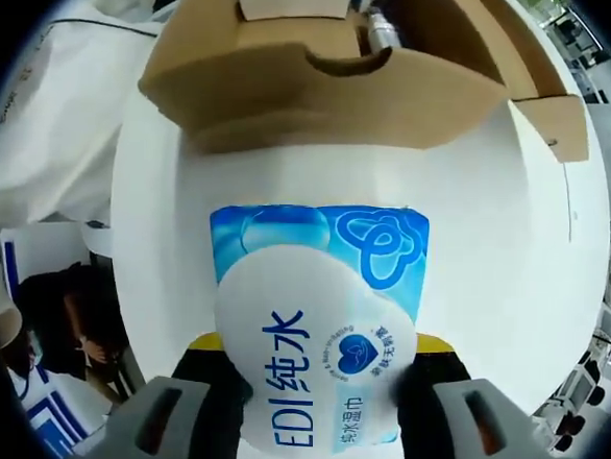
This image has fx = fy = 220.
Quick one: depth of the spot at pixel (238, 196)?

142 mm

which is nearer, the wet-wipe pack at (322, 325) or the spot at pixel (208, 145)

the wet-wipe pack at (322, 325)

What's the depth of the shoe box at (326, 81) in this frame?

69 mm

